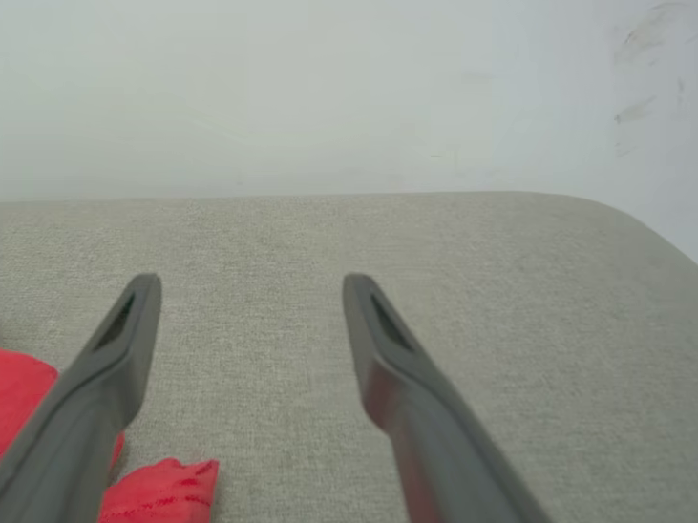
Question: The spot at pixel column 289, row 479 — depth? Reply in plain English.
Answer: Around 8.1 inches.

Question: Which is farther from the spot the photo was taken from, the spot at pixel column 66, row 338 or the spot at pixel column 688, row 185? Reply in plain English.
Answer: Looks like the spot at pixel column 688, row 185.

Question: what depth is the pale wall @ column 210, row 64 at
Reply in plain English.
Answer: 20.0 inches, roughly.

Question: What depth does the camera see the spot at pixel column 41, row 491 at? Reply in plain English.
Answer: That's 2.2 inches.

Question: I want to know how far the spot at pixel column 220, row 57 is from the camera. Reply in plain English.
Answer: Looks like 20.0 inches.

Question: What's the spatial distance between the pale wall @ column 210, row 64 and the spot at pixel column 41, row 491? Reply in plain English.
Answer: Somewhere around 21.0 inches.

Question: Tell me how far into the scene the spot at pixel column 352, row 83 sits, measured from the camera. Reply in plain English.
Answer: About 21.7 inches from the camera.

